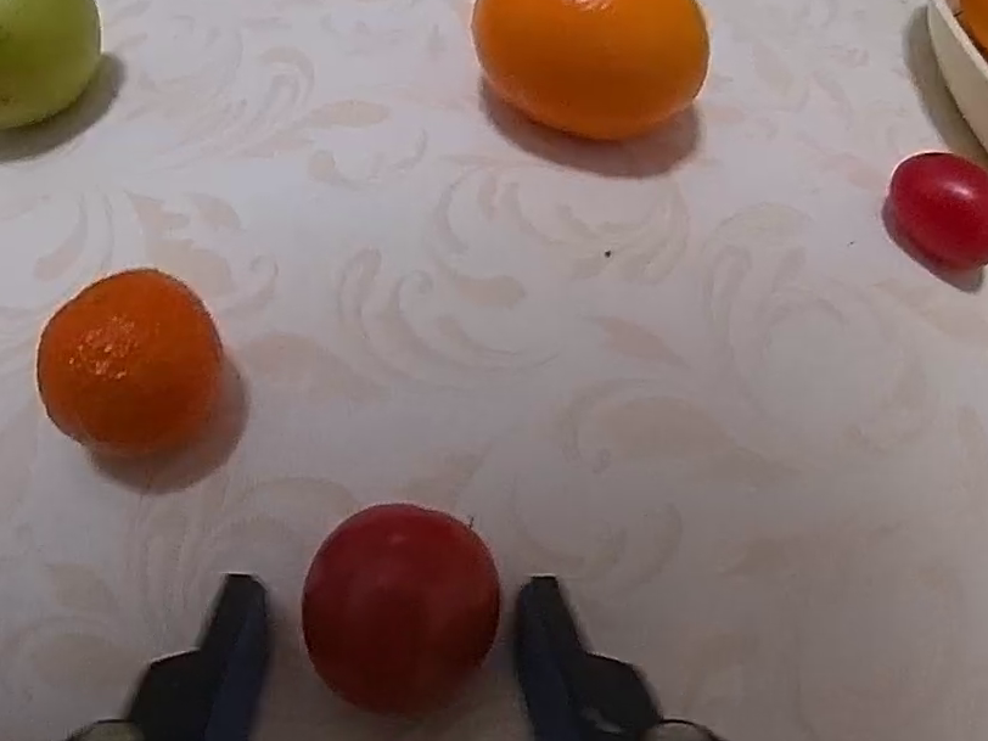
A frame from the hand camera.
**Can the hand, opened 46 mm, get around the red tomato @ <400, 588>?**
yes

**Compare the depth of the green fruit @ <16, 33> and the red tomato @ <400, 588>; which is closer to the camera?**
red tomato

